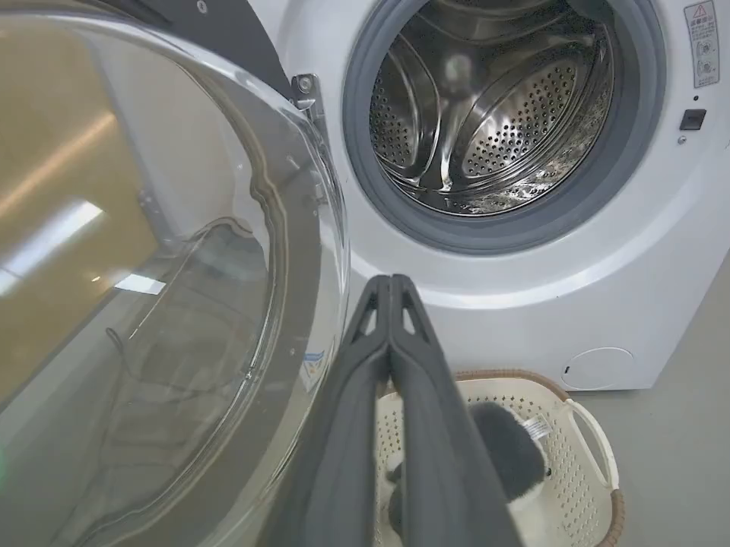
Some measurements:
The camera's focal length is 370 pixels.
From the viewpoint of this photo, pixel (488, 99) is 69.7 centimeters away.
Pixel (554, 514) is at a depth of 46.4 centimeters.
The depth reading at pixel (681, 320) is 49.7 centimeters.
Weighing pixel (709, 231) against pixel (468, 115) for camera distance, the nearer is pixel (709, 231).
